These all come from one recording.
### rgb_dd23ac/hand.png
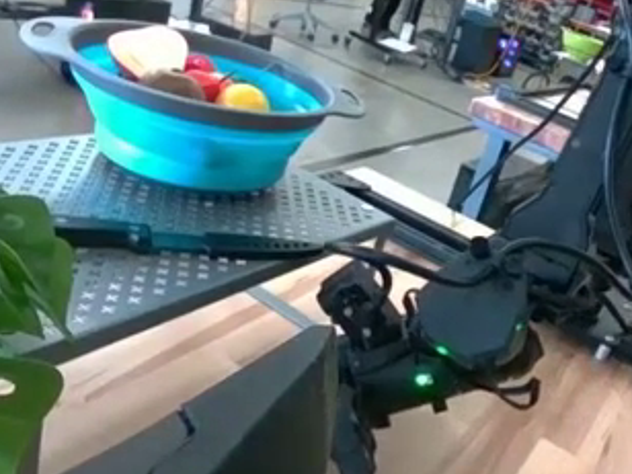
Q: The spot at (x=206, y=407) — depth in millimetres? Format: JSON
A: {"answer_mm": 78}
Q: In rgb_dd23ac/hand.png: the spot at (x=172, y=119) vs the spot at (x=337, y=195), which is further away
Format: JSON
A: {"answer": "spot at (x=337, y=195)"}
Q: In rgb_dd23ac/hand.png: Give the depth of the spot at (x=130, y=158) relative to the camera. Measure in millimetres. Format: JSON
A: {"answer_mm": 487}
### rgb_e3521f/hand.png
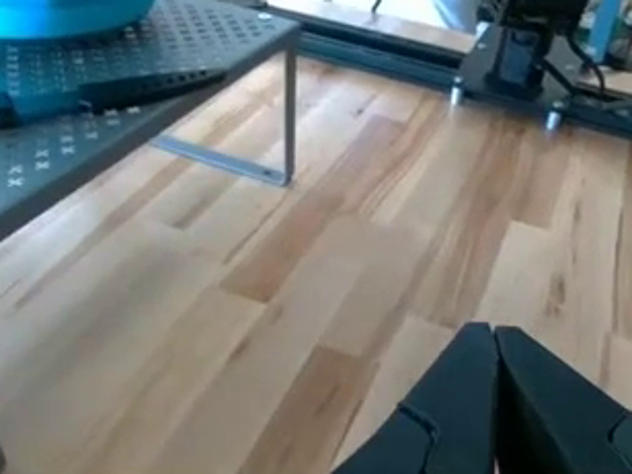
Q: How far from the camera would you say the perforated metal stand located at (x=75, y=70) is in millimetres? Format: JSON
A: {"answer_mm": 407}
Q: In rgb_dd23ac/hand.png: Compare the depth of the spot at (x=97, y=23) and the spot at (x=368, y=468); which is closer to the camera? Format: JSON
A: {"answer": "spot at (x=368, y=468)"}
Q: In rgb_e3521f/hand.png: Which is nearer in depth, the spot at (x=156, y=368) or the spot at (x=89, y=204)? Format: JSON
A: {"answer": "spot at (x=156, y=368)"}
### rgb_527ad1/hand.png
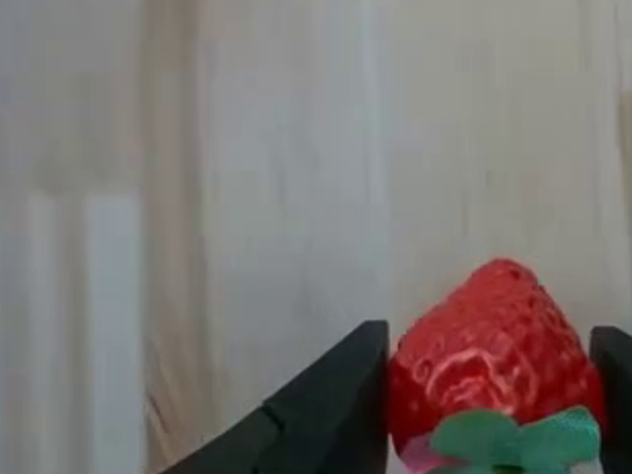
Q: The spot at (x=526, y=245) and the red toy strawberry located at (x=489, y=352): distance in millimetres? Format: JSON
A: {"answer_mm": 45}
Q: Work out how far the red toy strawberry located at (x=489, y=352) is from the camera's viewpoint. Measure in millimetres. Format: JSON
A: {"answer_mm": 84}
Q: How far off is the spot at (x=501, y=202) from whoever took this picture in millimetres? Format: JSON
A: {"answer_mm": 125}
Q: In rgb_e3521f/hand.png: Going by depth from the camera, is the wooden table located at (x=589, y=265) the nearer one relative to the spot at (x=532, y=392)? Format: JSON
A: {"answer": false}
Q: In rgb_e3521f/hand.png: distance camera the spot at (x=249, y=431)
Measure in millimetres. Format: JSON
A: {"answer_mm": 373}
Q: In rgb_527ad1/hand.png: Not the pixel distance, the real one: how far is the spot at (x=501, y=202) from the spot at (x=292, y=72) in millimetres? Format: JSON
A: {"answer_mm": 46}
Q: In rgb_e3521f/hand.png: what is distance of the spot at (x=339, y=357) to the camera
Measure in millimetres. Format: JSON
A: {"answer_mm": 416}
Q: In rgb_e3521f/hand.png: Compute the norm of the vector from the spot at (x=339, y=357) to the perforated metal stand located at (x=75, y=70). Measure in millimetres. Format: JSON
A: {"answer_mm": 228}
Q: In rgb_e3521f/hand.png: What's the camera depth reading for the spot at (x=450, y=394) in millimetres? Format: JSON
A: {"answer_mm": 77}
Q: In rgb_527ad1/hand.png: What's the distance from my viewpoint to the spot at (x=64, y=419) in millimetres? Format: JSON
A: {"answer_mm": 116}
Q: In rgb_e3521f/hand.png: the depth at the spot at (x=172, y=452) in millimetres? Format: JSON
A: {"answer_mm": 363}
